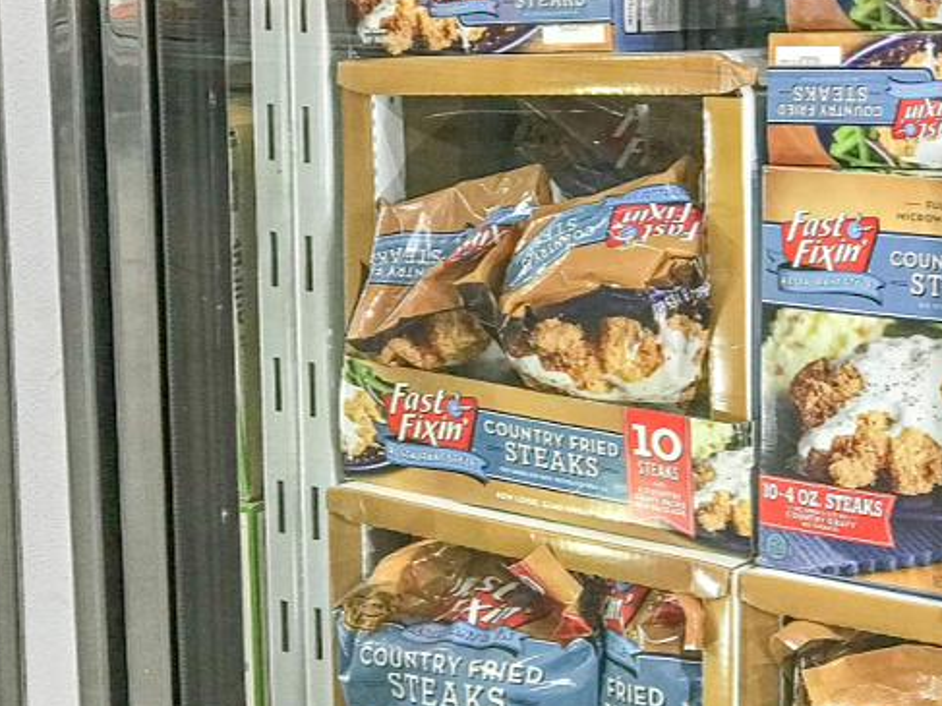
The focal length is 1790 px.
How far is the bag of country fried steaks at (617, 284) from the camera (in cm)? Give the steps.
Endpoints: (681, 161), (679, 406)
Actual size ≈ 18.1 cm
Apparent size = √((681 − 679)² + (406 − 161)²) = 245 px
Distance from the camera = focal length × actual size / apparent size = 1790 × 18.1 / 245 = 132.2 cm
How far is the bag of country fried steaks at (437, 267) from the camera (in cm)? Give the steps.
Endpoints: (519, 168), (430, 371)
Actual size ≈ 17.5 cm
Apparent size = √((519 − 430)² + (371 − 168)²) = 222 px
Distance from the camera = focal length × actual size / apparent size = 1790 × 17.5 / 222 = 141.1 cm
